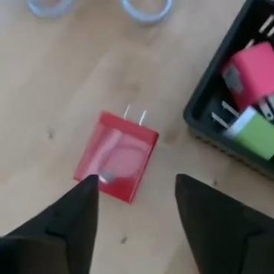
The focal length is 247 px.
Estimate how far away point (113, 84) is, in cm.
21.9
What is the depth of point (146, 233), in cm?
19.0
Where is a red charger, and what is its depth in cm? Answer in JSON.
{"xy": [116, 155], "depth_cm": 17.6}
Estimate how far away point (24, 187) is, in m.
0.199
